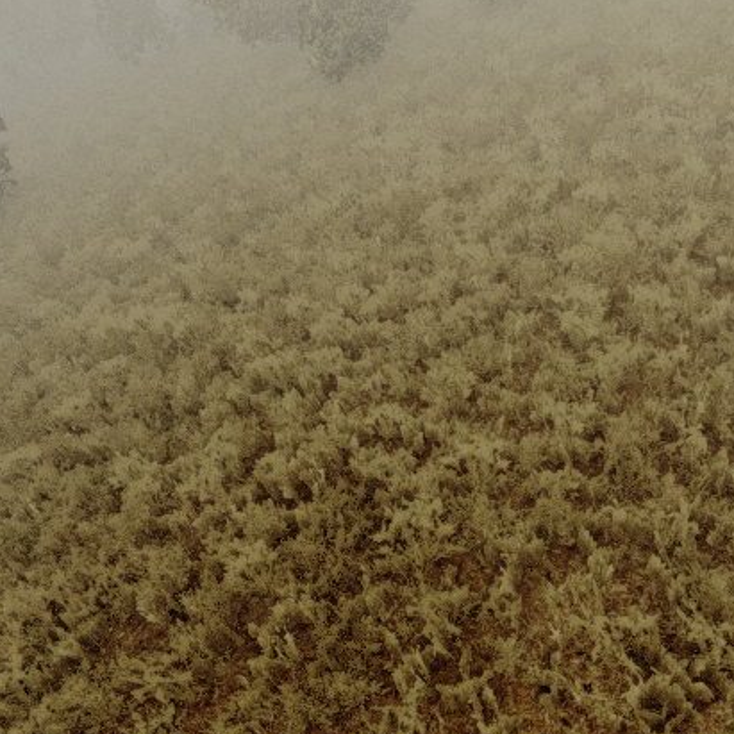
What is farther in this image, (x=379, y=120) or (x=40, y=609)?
(x=379, y=120)

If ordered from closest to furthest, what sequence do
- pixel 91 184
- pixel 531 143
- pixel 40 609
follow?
pixel 40 609 < pixel 531 143 < pixel 91 184

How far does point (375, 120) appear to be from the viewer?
1334 centimetres

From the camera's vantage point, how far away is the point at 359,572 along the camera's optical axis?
5.14 m

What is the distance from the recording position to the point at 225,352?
8315 mm

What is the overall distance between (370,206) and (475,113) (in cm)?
349

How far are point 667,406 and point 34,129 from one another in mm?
27884

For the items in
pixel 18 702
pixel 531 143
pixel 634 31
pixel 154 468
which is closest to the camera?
pixel 18 702

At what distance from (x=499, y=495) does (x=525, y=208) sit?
5.14m

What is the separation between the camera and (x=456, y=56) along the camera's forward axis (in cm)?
1605

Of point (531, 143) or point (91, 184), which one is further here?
point (91, 184)

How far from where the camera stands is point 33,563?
6338mm

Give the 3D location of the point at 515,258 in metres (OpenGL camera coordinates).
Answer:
(2.02, 1.47, -7.85)

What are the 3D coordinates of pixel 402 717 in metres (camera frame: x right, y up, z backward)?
(0.26, -2.52, -4.00)

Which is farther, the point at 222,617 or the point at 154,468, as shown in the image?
the point at 154,468

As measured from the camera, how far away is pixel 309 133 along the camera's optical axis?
46.0 ft

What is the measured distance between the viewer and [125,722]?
4.71 metres

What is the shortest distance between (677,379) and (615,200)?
154 inches

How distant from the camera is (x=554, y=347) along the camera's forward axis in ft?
21.6

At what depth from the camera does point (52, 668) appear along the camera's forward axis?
5076mm

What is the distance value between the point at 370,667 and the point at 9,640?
331 cm

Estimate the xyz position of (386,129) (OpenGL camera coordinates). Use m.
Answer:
(0.42, 5.09, -12.54)
